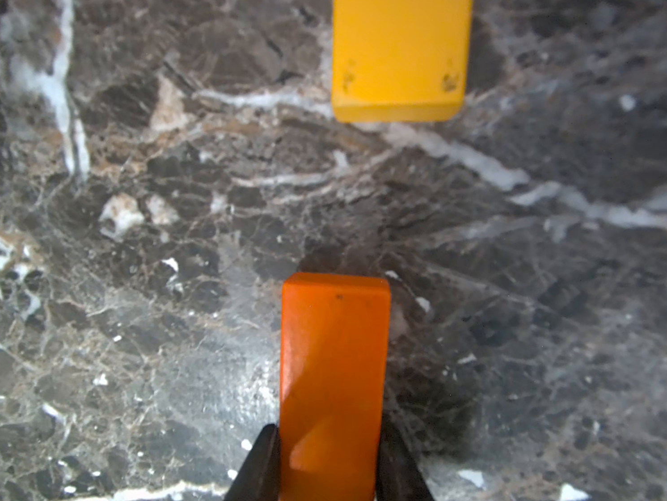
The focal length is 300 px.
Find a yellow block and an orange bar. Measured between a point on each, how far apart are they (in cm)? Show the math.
Yellow block: at (399, 27), depth ≈ 6.5 cm
Orange bar: at (334, 308), depth ≈ 7.8 cm
Offset across the image ≈ 6.0 cm
Depth offset = 7.8 - 6.5 = 1.3 cm
Total distance = √(offset across the image² + depth offset²) = √(6.0² + 1.3²) = 6.1 cm
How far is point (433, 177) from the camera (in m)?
0.082
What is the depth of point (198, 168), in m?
0.093
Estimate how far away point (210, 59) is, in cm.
8.7
